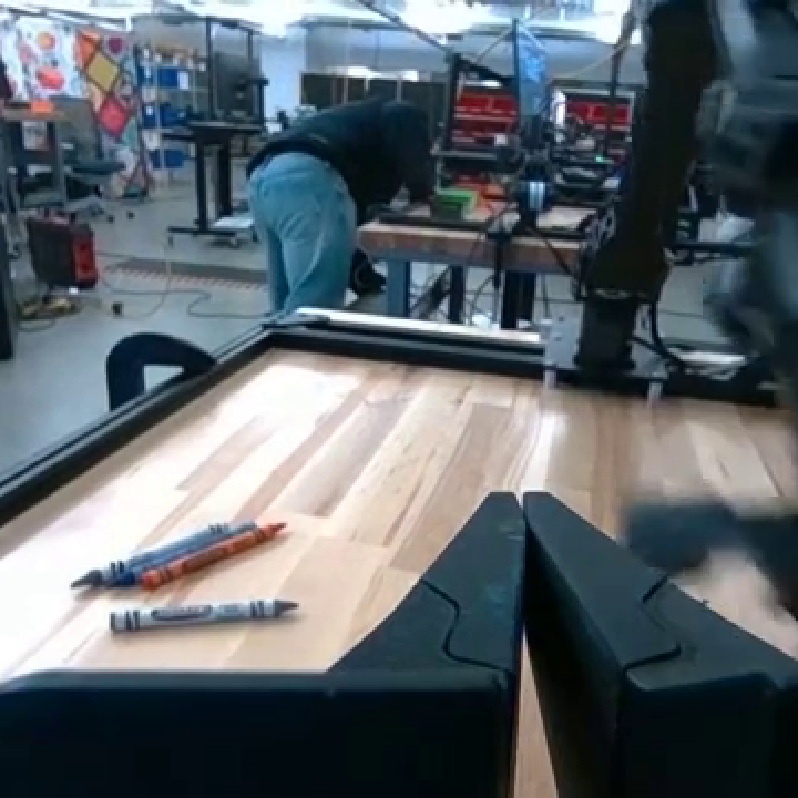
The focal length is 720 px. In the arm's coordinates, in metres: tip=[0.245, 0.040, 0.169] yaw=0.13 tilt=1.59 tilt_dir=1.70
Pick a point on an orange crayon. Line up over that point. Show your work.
Orange crayon: at (156, 577)
Going straight down, the gripper lands: below the image
Gap right in the image ≈ -0.168 m
Gap up in the image ≈ 0.244 m
Image right, in the arm's axes = (cos(yaw), sin(yaw)) = (cos(0.13), sin(0.13)) = (0.992, 0.130)
Image up, in the arm's axes = (-sin(yaw), cos(yaw)) = (-0.130, 0.992)
Move = gap right × image right + gap up × image up = -0.168 × (0.992, 0.130) + 0.244 × (-0.130, 0.992) = (-0.198, 0.220) m
Goal = tip + move = (0.245, 0.040) + (-0.198, 0.220) = (0.047, 0.260) m
Length of the move = √((-0.198)² + 0.220²) = 0.296 m
Lined up before the move (within 0.02 m)? 0.296 ≥ 0.02, so no
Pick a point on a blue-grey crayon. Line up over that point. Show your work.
Blue-grey crayon: at (269, 608)
Going straight down, the gripper lands: below the image
Gap right in the image ≈ -0.100 m
Gap up in the image ≈ 0.223 m
Image right, in the arm's axes = (cos(yaw), sin(yaw)) = (cos(0.13), sin(0.13)) = (0.992, 0.130)
Image up, in the arm's axes = (-sin(yaw), cos(yaw)) = (-0.130, 0.992)
Move = gap right × image right + gap up × image up = -0.100 × (0.992, 0.130) + 0.223 × (-0.130, 0.992) = (-0.128, 0.208) m
Goal = tip + move = (0.245, 0.040) + (-0.128, 0.208) = (0.117, 0.248) m
Length of the move = √((-0.128)² + 0.208²) = 0.244 m
Lined up before the move (within 0.02 m)? 0.244 ≥ 0.02, so no
